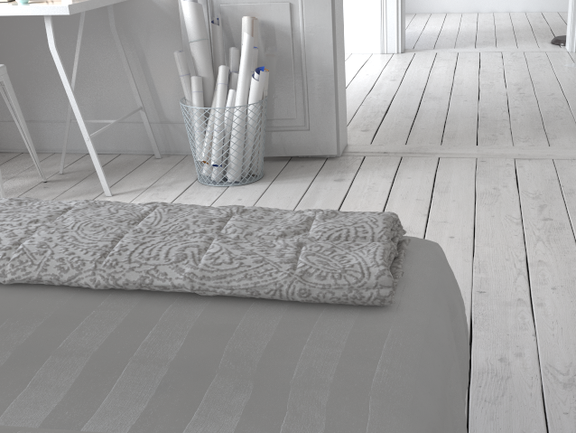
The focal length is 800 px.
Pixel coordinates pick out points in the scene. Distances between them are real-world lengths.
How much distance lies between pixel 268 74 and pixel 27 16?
1.28m

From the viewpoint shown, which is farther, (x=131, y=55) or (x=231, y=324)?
(x=131, y=55)

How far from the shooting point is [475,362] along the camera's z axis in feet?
6.53

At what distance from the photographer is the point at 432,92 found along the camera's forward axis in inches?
200

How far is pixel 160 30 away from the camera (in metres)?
3.80

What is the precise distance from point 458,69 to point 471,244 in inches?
132

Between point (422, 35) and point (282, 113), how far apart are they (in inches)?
163

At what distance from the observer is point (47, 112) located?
161 inches

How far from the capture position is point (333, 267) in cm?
115

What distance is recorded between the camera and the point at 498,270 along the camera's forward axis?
98.4 inches

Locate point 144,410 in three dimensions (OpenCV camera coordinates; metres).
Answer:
(-0.16, 0.22, 0.92)

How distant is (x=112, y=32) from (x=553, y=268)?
91.2 inches

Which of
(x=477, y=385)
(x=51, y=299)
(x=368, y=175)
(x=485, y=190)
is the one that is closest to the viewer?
(x=51, y=299)

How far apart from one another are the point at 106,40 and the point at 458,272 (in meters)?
2.19

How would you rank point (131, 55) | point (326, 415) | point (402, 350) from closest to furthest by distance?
point (326, 415) → point (402, 350) → point (131, 55)

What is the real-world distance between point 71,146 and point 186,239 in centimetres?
302

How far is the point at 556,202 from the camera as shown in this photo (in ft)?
10.0

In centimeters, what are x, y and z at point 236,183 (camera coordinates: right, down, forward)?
(-22, -14, 348)

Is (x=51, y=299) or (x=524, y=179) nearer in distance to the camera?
(x=51, y=299)

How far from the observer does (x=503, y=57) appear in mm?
6174

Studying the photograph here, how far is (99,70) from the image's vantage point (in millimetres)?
3939

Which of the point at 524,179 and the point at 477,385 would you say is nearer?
the point at 477,385

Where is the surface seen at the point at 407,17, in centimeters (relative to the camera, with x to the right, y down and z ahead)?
(132, -218, 880)
